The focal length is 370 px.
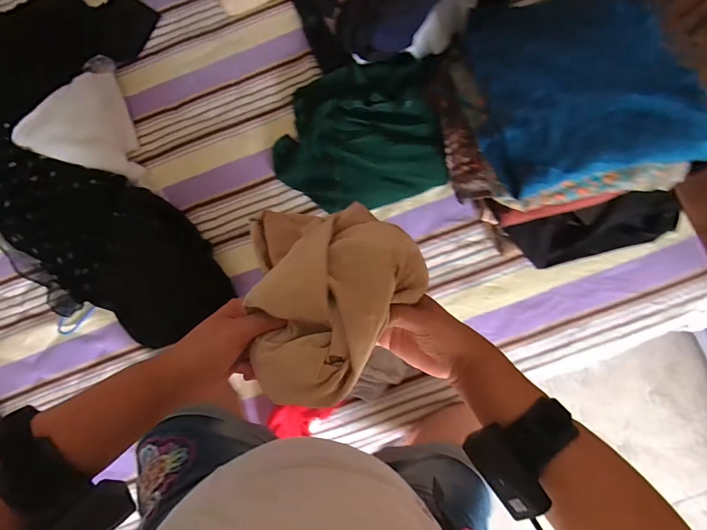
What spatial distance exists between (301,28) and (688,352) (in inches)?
52.78

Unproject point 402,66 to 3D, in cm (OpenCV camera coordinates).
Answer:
(9.5, -38.9, 73.6)

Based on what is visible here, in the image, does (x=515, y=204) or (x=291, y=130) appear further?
(x=291, y=130)

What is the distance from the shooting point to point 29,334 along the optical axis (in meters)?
0.82

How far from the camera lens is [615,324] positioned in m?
0.72

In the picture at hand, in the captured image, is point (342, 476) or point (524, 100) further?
point (524, 100)

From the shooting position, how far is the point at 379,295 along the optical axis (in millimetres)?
298

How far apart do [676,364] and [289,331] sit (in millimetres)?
1253

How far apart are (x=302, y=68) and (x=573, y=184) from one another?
2.007ft

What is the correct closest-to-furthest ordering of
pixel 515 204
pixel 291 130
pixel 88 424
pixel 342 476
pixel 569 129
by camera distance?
1. pixel 88 424
2. pixel 342 476
3. pixel 569 129
4. pixel 515 204
5. pixel 291 130

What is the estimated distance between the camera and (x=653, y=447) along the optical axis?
3.554 ft

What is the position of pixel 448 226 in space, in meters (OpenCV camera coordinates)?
(0.198, -0.080, 0.782)

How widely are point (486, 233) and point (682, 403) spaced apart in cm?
86.9

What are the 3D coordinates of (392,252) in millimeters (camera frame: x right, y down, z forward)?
(32, -10, 308)

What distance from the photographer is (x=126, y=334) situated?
761 mm

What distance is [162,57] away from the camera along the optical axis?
2.943ft

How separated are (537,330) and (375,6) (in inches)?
26.14

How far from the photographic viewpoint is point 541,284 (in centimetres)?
73.8

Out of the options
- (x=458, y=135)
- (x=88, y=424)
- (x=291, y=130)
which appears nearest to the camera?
(x=88, y=424)

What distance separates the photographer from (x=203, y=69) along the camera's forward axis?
90.3 cm

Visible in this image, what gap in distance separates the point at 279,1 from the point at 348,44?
300 millimetres

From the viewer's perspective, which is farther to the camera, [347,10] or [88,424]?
[347,10]

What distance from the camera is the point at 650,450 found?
3.559 ft
